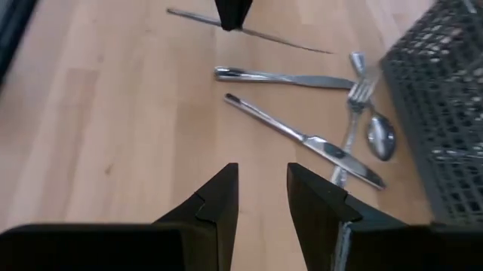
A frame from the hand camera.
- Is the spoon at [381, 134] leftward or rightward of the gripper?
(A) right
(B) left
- A
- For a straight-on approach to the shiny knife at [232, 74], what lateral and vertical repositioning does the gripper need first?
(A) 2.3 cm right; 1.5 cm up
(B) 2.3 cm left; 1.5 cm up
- B
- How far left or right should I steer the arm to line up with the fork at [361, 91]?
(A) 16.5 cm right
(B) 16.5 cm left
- A
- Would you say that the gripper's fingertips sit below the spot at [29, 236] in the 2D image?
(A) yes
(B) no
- B
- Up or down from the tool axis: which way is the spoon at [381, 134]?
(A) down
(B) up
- A
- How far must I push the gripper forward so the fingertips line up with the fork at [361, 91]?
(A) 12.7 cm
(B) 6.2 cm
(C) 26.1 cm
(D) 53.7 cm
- C
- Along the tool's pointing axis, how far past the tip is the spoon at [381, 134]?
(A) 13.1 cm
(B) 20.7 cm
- B
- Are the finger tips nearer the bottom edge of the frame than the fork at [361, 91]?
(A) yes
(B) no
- A
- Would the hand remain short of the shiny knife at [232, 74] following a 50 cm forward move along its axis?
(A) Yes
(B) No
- B
